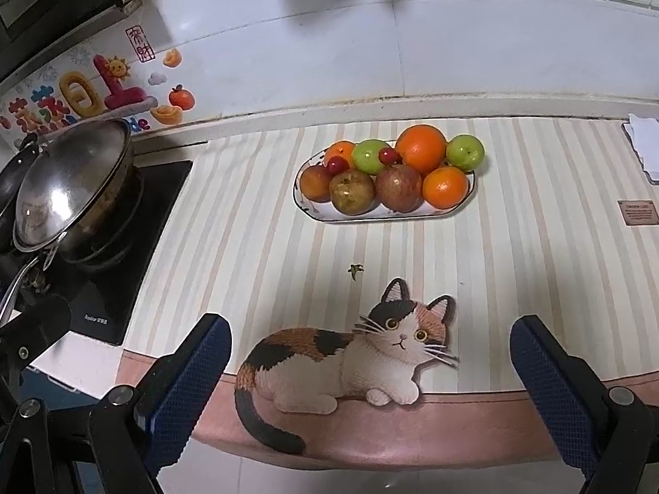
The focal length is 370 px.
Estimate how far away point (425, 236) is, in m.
0.510
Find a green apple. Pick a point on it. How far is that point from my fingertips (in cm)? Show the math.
Where the fingertips would meet: pixel (371, 317), depth: about 12.9 cm
Green apple: pixel (465, 151), depth: about 49.3 cm
Forward = object depth - fingertip depth = 49.3 - 12.9 = 36.4 cm
Right of the fingertips: about 13.3 cm
Down from the fingertips: about -12.6 cm
Distance = sqrt(forward^2 + right^2 + down^2) = sqrt(36.4^2 + 13.3^2 + (-12.6)^2) = 40.8 cm
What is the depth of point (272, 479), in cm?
94.8
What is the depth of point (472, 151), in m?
0.492
